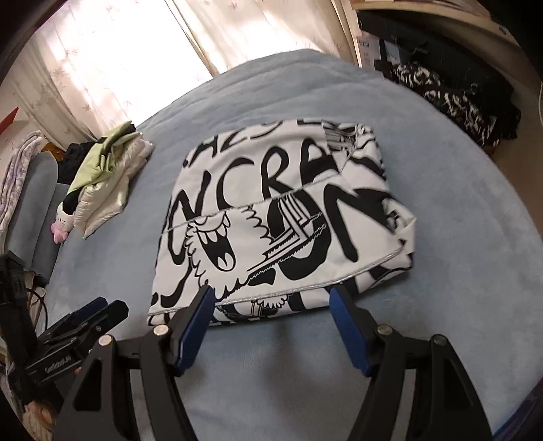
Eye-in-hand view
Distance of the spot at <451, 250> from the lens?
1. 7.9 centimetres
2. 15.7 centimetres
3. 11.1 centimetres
2
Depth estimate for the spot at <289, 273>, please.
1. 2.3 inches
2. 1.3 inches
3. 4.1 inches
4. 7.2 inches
4
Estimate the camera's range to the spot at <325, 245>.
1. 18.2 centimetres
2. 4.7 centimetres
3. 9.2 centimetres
1
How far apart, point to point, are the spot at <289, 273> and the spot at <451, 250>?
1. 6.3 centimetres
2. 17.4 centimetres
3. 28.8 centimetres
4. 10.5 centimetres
2
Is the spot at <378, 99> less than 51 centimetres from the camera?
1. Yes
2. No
1
